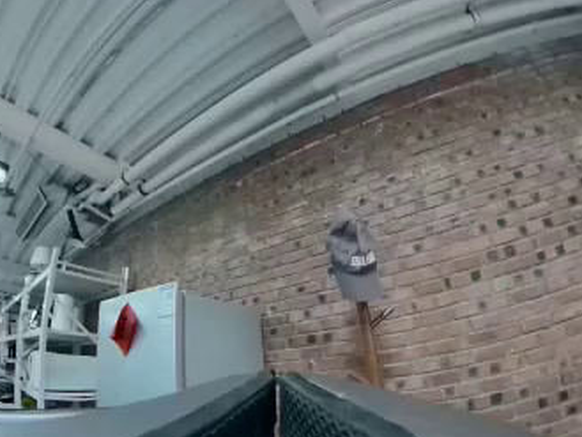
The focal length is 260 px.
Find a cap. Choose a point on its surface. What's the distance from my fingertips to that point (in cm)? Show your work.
Where the fingertips would meet: at (257, 362), depth ~ 10.7 cm
Cap: at (351, 243), depth ~ 73.2 cm
Forward = object depth - fingertip depth = 73.2 - 10.7 = 62.5 cm
Right of the fingertips ~ 22.4 cm
Down from the fingertips ~ -3.6 cm
Total distance = sqrt(forward**2 + right**2 + down**2) = sqrt(62.5**2 + 22.4**2 + (-3.6)**2) = 66.5 cm
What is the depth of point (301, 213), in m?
1.423
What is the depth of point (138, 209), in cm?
235.8
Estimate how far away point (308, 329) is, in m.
1.186
